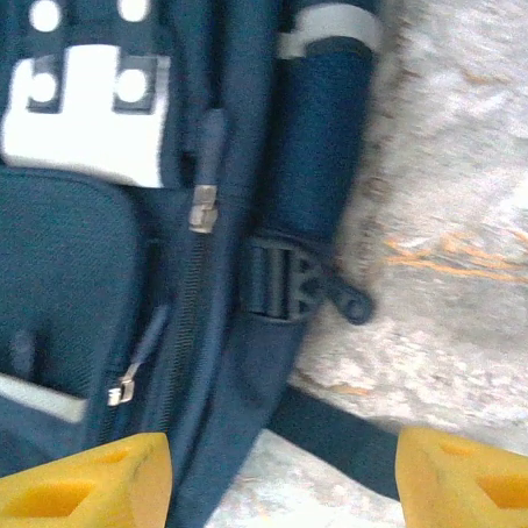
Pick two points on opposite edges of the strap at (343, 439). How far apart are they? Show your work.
Physical size ≈ 2.4 cm
Endpoints: (331, 465), (355, 416)
Size in the image = √((355 − 331)² + (465 − 416)²) = 55 px
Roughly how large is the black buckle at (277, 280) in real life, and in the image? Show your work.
Physical size ≈ 3.4 cm
Endpoints: (241, 275), (326, 287)
Size in the image = √((326 − 241)² + (287 − 275)²) = 86 px
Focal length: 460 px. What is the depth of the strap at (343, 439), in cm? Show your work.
Depth = focal length × physical size / size in the image = 460 × 2.4 / 55 = 20.1 cm
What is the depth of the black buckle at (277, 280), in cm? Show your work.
Depth = focal length × physical size / size in the image = 460 × 3.4 / 86 = 18.2 cm
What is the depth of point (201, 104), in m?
0.183
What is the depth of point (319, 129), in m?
0.161
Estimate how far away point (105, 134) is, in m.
0.206
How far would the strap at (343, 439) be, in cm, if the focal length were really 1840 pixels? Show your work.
Depth = focal length × physical size / size in the image = 1840 × 2.4 / 55 = 80.3 cm
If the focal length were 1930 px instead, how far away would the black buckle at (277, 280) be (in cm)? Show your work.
Depth = focal length × physical size / size in the image = 1930 × 3.4 / 86 = 76.3 cm
